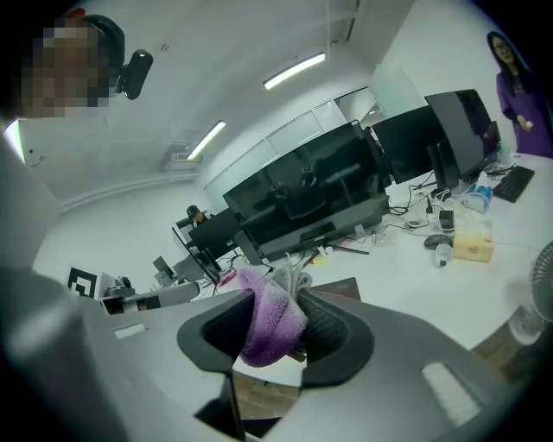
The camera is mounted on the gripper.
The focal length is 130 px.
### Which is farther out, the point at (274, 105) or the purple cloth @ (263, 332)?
the point at (274, 105)

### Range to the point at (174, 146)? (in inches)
100.3 in

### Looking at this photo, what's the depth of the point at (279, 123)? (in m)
2.574 m

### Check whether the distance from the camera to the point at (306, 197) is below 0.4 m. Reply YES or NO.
NO

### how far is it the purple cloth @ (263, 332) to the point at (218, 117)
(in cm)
406.2 cm

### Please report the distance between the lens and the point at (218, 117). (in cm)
264.2 cm

